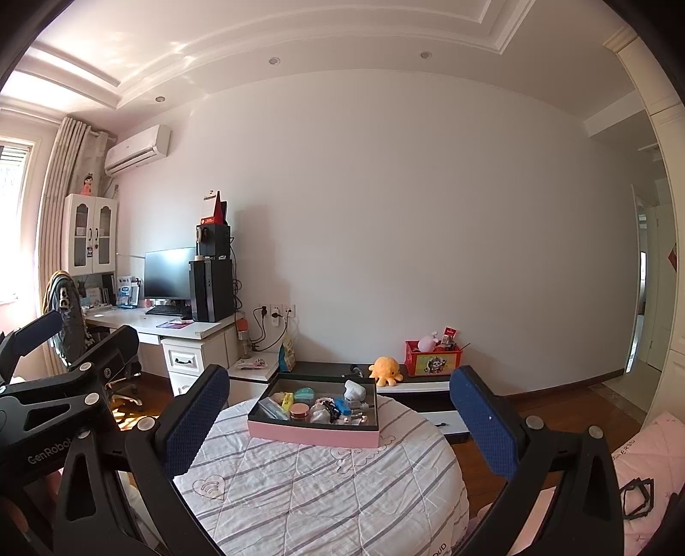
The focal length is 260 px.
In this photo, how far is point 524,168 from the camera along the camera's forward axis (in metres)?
1.454

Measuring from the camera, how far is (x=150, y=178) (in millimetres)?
1715

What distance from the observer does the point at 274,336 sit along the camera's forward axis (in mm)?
1712

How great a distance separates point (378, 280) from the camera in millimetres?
1640

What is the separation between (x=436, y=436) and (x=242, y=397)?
1.224m

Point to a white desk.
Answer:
(188, 329)

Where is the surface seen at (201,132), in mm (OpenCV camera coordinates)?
(-1102, -1298, 1637)

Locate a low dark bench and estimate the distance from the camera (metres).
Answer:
[334,368], 1.608 metres

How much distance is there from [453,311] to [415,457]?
4.433 ft

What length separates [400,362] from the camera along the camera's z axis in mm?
1672

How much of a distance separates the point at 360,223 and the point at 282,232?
501 mm

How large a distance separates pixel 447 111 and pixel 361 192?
0.954 metres

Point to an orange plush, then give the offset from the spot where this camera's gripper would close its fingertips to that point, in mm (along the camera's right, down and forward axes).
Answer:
(385, 368), offset (261, 380, 1264)

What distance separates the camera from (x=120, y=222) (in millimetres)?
1788

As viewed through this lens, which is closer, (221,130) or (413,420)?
(413,420)

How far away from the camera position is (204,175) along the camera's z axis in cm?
167.0

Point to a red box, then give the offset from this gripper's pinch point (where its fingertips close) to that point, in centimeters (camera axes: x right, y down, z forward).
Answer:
[433,358], offset (55.9, 34.9, 131.8)

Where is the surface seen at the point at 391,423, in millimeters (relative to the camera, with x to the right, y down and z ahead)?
(127, 306, 556)

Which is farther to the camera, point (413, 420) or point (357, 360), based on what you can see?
point (357, 360)

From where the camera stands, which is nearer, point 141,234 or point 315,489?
point 315,489

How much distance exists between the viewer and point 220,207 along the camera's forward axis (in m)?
1.462

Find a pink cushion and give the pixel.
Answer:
(650,453)
